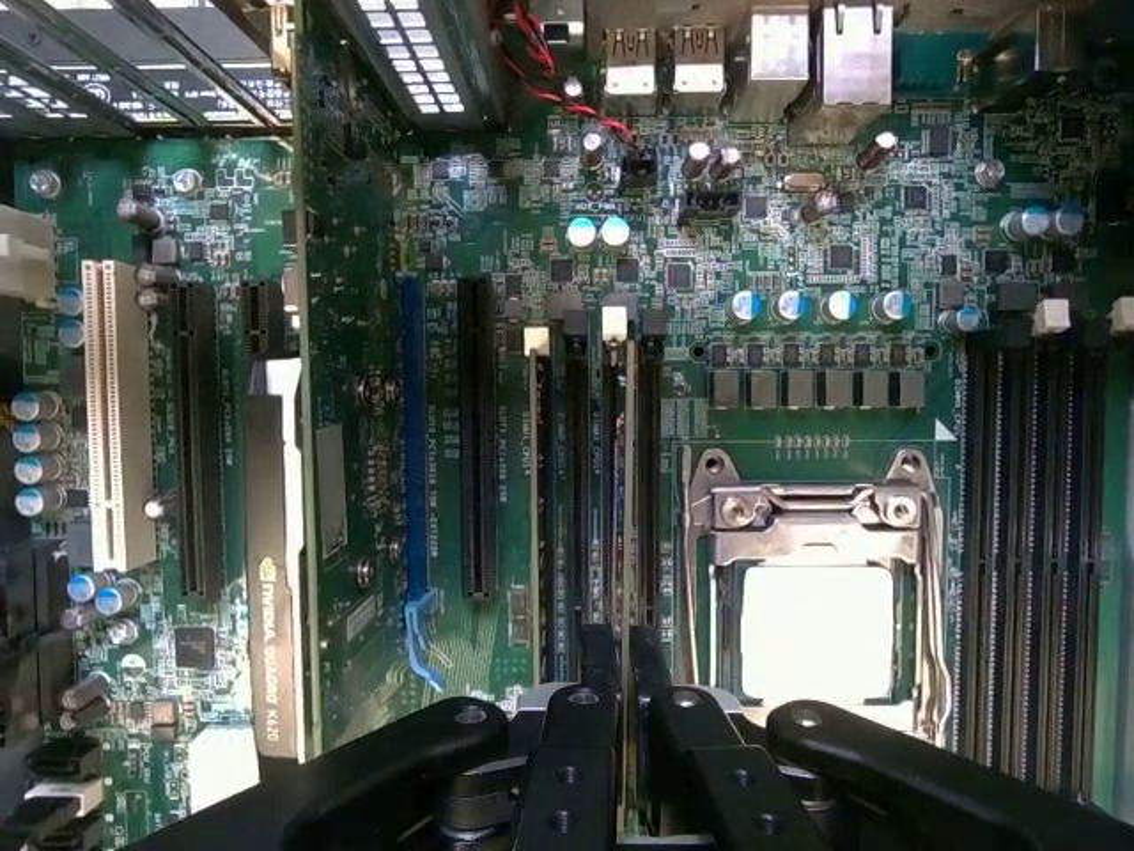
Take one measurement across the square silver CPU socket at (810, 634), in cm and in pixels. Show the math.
Actual size ≈ 4.3 cm
Opposite edges: (741, 634), (893, 634)
Size in the image = 893 − 741 = 152 px
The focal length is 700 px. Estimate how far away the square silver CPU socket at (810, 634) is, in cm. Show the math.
Depth = focal length × actual size ÷ size in the image = 700 × 4.3 ÷ 152 = 19.8 cm
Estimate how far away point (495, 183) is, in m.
0.199
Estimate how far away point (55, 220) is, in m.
0.201
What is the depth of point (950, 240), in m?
0.196
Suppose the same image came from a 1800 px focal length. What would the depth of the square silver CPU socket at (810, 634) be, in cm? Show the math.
Depth = focal length × actual size ÷ size in the image = 1800 × 4.3 ÷ 152 = 50.9 cm
